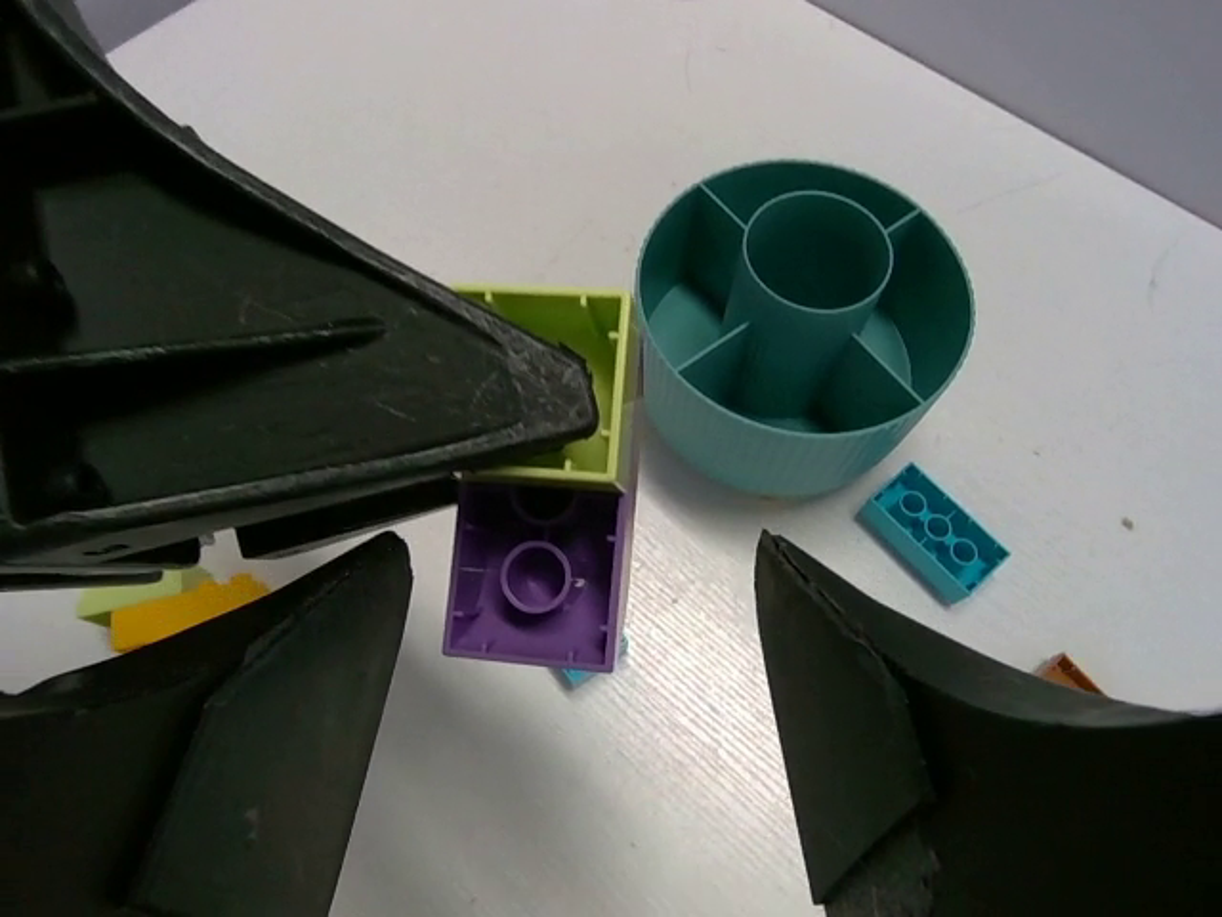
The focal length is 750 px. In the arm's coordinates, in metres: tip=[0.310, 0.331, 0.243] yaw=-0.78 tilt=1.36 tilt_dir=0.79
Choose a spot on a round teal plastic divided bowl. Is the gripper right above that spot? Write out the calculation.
Round teal plastic divided bowl: at (764, 449)
Going straight down, the gripper lands at: (579, 553)
Error right in the image ≈ 0.070 m
Error up in the image ≈ 0.100 m
Image right, in the arm's axes = (cos(yaw), sin(yaw)) = (cos(-0.78), sin(-0.78)) = (0.711, -0.703)
Image up, in the arm's axes = (-sin(yaw), cos(yaw)) = (0.703, 0.711)
Move = error right × image right + error up × image up = 0.070 × (0.711, -0.703) + 0.100 × (0.703, 0.711) = (0.120, 0.022) m
Target = tip + move = (0.310, 0.331) + (0.120, 0.022) = (0.430, 0.353) m
Distance to move = √(0.120² + 0.022²) = 0.122 m
Lined up (within 0.02 m)? 0.122 ≥ 0.02, so no
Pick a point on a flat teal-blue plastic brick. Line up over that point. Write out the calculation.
Flat teal-blue plastic brick: at (930, 533)
Going straight down, the gripper lands at: (579, 553)
Error right in the image ≈ 0.165 m
Error up in the image ≈ 0.090 m
Image right, in the arm's axes = (cos(yaw), sin(yaw)) = (cos(-0.78), sin(-0.78)) = (0.711, -0.703)
Image up, in the arm's axes = (-sin(yaw), cos(yaw)) = (0.703, 0.711)
Move = error right × image right + error up × image up = 0.165 × (0.711, -0.703) + 0.090 × (0.703, 0.711) = (0.181, -0.052) m
Target = tip + move = (0.310, 0.331) + (0.181, -0.052) = (0.491, 0.279) m
Distance to move = √(0.181² + (-0.052)²) = 0.188 m
Already lined up (within 0.02 m)? 0.188 ≥ 0.02, so no
